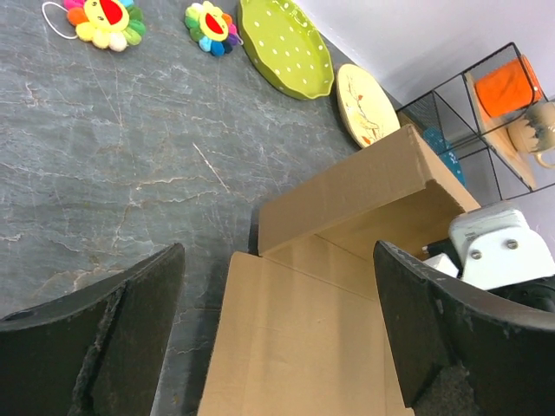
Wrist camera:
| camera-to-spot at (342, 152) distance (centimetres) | 57.5 |
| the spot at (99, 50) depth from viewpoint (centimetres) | 33.4 |
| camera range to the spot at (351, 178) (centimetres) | 28.4 |
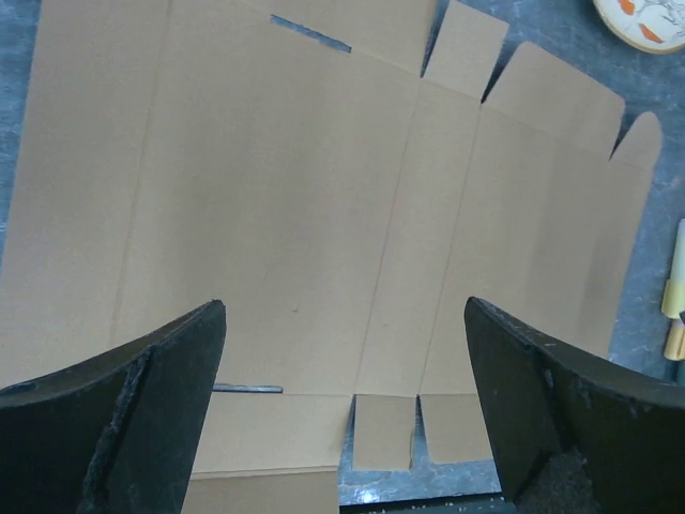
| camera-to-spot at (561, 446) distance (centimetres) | 8.3 |
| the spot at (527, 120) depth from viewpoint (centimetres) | 37.6 |
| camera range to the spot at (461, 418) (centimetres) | 38.7 |
